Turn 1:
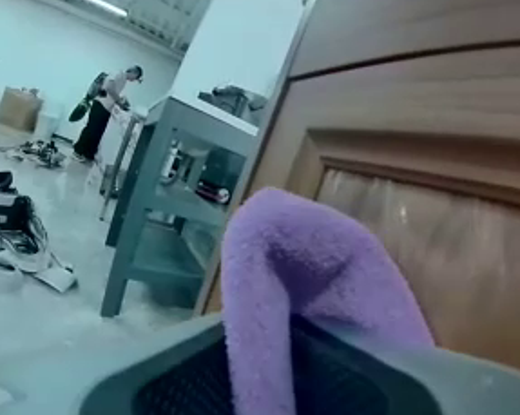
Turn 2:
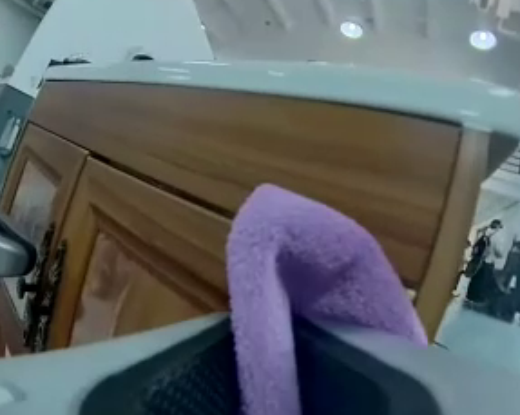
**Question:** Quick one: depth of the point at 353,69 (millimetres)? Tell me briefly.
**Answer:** The point at 353,69 is at a depth of 131mm.

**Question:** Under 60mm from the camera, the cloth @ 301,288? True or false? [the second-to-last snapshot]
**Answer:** False.

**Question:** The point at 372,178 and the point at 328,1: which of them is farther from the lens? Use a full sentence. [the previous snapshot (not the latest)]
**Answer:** Looking at the point at 372,178 and the point at 328,1, the one further back is the point at 328,1.

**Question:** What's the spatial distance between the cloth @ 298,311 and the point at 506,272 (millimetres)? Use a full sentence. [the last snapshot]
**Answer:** Going straight from the cloth @ 298,311 to the point at 506,272 covers 5073mm.

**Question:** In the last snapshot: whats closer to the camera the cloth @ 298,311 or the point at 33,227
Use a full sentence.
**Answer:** The cloth @ 298,311 and the point at 33,227 differ in depth, and the closer of them is the cloth @ 298,311.

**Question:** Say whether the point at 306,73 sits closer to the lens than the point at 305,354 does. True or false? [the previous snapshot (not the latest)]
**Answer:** False.

